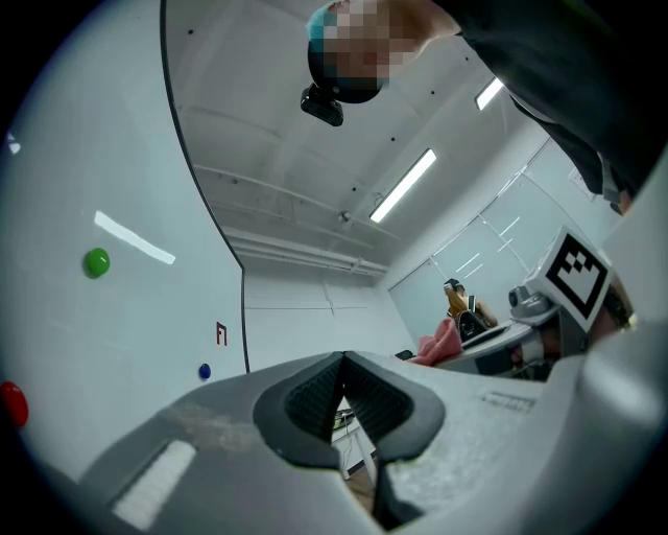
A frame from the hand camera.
larger camera distance the surface at column 237, row 305 or the surface at column 476, row 300	The surface at column 476, row 300.
the surface at column 415, row 215 depth value	9.1 feet.
farthest of the surface at column 338, row 243 and the surface at column 280, row 289	The surface at column 338, row 243.
